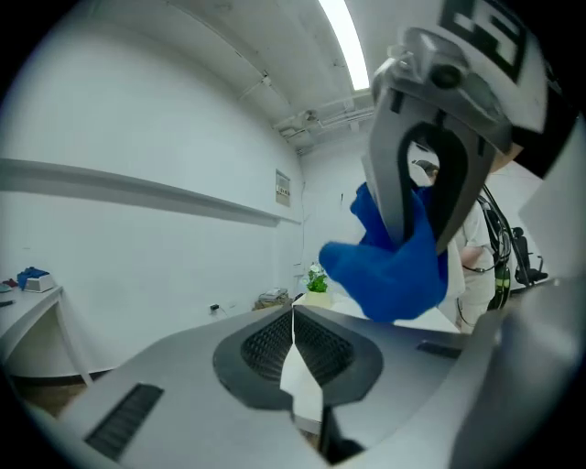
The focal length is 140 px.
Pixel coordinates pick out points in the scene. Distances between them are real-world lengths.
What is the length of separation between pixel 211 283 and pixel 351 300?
1.276 meters

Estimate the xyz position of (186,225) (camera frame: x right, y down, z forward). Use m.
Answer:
(-0.946, -0.090, 1.067)

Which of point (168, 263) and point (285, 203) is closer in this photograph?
point (168, 263)

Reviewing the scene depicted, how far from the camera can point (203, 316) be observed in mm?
1109

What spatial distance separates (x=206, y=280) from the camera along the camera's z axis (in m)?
1.195

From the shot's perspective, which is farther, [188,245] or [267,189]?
[267,189]

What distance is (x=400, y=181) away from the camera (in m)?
0.096

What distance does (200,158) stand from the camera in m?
1.033

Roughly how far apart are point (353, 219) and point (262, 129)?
2.069 m

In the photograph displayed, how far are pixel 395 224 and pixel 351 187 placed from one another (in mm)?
2542

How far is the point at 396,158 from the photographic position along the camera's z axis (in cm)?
9.5

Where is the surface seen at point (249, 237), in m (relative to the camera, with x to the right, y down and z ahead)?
(-0.539, 0.025, 1.718)

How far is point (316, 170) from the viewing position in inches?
103.22

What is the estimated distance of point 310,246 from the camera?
102.09 inches

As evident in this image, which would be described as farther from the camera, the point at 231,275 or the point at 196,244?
the point at 231,275

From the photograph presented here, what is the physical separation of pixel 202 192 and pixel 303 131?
83.01 inches

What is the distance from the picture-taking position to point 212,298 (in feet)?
4.016
